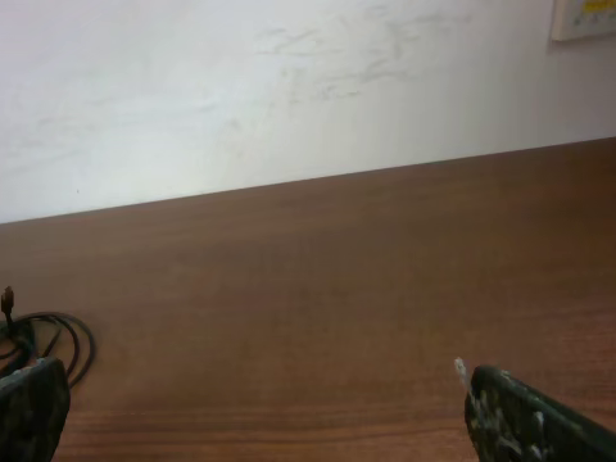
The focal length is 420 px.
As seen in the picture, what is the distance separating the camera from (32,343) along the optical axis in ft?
1.190

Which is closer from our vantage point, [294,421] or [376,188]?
[294,421]

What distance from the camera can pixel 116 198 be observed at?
62.8cm

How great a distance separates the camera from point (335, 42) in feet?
1.778

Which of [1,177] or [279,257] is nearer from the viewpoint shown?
[279,257]

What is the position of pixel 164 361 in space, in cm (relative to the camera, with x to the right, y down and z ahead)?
(-11.9, 10.8, 33.6)

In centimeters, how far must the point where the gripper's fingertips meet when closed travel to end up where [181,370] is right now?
26.1

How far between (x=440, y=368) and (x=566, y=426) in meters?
0.249

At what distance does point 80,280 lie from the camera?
460 mm

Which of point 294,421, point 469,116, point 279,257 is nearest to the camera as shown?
point 294,421

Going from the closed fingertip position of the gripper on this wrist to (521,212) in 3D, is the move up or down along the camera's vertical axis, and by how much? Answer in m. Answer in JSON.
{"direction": "up", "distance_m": 0.055}

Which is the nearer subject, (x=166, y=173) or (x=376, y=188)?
(x=376, y=188)

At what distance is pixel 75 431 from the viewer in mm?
285

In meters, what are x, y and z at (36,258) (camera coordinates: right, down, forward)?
(-0.360, 0.037, 0.520)

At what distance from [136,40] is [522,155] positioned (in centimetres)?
54.8

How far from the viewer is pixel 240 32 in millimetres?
528

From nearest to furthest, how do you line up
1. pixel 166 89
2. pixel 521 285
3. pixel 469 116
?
pixel 521 285 → pixel 166 89 → pixel 469 116

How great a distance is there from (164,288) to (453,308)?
0.280m

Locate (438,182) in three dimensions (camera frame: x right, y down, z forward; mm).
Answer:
(170, -64, 566)

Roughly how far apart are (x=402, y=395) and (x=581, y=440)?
0.235 m

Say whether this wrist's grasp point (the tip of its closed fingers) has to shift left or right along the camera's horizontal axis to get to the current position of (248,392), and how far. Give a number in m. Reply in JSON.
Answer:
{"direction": "left", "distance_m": 0.035}

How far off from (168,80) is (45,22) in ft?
0.555

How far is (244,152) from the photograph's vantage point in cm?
60.5

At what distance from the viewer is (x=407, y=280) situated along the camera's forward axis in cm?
39.4

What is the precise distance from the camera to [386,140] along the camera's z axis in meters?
0.609

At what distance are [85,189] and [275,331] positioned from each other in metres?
0.440

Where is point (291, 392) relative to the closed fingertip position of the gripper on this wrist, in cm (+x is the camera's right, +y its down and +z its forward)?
(-0.3, 8.1, 20.3)
